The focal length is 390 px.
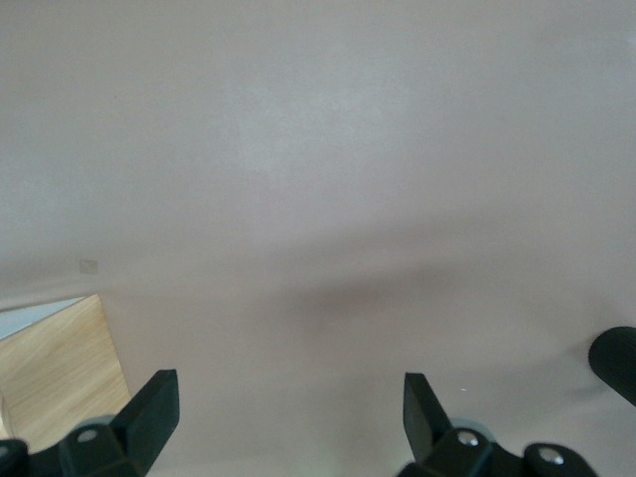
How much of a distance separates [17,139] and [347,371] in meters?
0.611

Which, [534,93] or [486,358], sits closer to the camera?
[534,93]

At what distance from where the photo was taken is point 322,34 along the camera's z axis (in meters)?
0.521

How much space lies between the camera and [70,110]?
0.558m

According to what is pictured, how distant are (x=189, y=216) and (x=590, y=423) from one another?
0.696 m

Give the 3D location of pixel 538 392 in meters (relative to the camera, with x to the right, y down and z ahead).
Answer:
(0.337, 0.235, 0.590)

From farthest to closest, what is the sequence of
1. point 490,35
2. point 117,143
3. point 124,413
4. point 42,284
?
1. point 42,284
2. point 117,143
3. point 490,35
4. point 124,413

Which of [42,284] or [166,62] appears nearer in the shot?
[166,62]

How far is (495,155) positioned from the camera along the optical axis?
0.537 meters

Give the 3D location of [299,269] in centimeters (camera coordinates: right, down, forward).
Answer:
(-3.1, 4.5, 58.0)

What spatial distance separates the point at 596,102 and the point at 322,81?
0.375 metres

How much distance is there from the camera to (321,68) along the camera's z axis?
529 mm

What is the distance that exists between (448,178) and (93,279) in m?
0.562

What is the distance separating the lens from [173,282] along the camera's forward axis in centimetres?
59.5

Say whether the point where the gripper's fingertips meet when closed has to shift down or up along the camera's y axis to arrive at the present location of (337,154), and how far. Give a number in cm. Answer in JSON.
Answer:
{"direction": "up", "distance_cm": 18.1}

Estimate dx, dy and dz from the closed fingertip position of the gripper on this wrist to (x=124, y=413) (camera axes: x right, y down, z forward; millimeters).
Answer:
(-50, -6, -46)

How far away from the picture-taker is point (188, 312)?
0.602m

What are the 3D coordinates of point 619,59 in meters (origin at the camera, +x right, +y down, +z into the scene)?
(0.398, -0.241, 0.508)

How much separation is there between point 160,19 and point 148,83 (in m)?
0.088

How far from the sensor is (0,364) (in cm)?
42.8

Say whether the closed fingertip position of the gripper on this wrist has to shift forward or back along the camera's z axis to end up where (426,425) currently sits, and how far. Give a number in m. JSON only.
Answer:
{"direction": "back", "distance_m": 0.047}

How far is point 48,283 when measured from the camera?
0.606 m

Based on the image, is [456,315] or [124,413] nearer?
[124,413]

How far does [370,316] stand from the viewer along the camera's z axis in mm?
586

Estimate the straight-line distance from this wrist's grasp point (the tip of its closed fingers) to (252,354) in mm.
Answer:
471

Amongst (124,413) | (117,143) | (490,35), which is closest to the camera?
(124,413)

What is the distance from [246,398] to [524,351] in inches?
17.35
